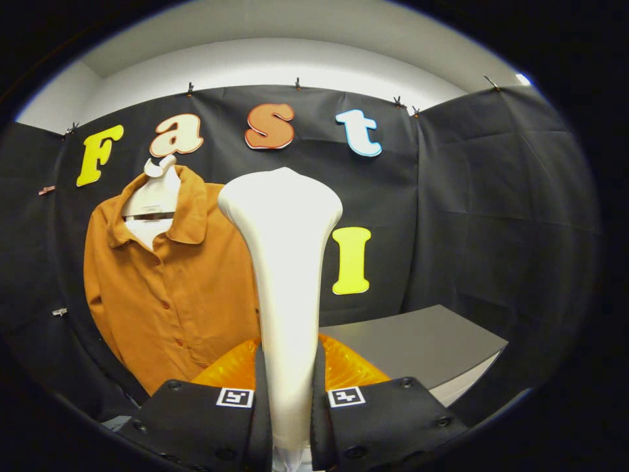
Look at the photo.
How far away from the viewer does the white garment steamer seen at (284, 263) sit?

11.0 cm

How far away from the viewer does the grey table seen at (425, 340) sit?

38.6 cm

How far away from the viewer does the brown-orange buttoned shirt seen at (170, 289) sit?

31.0 cm

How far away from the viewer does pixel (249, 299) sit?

34.3 cm

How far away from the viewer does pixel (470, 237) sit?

73.9 cm

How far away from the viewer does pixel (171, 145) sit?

62.5 cm

